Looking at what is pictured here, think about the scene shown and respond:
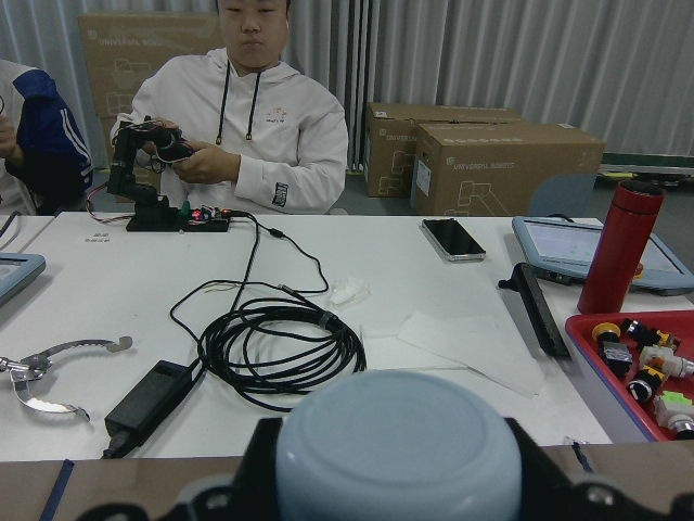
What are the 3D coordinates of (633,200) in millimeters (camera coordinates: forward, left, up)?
(702, -397, 84)

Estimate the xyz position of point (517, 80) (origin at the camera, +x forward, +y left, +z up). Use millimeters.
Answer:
(3186, -1064, 1135)

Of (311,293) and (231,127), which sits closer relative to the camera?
(311,293)

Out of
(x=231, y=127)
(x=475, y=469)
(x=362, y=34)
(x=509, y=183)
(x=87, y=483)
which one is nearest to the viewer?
(x=475, y=469)

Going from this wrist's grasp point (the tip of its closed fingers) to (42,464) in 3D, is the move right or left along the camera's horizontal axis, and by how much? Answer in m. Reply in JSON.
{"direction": "left", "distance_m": 0.286}

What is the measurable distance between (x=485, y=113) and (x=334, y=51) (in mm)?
978

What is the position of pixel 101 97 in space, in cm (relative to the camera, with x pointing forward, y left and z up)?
(254.4, 125.3, 82.6)

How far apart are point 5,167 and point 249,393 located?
102.8 cm

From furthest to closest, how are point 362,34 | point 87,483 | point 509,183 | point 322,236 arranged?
point 362,34 → point 509,183 → point 322,236 → point 87,483

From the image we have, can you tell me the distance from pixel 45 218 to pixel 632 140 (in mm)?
3555

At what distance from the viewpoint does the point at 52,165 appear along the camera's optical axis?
4.226 feet

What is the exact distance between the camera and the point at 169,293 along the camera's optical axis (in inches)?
32.25

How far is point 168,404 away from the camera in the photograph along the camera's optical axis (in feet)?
1.942

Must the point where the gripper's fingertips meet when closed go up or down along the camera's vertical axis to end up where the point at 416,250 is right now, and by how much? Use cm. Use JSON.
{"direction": "up", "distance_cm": 7.8}

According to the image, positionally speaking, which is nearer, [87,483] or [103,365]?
[87,483]

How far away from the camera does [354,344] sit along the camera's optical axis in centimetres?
71.4

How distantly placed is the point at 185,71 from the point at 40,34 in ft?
6.930

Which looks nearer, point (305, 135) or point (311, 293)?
point (311, 293)

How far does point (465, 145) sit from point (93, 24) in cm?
187.2

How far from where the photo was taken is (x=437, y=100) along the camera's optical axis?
10.551ft

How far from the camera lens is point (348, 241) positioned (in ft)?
3.283

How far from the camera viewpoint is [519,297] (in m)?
0.855

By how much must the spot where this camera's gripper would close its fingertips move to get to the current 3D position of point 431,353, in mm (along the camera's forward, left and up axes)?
(560, -105, -75)

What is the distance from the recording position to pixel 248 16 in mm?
1149

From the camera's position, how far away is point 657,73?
3.202 m

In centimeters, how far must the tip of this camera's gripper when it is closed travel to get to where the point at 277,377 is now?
50.5

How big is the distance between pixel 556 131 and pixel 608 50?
86.7cm
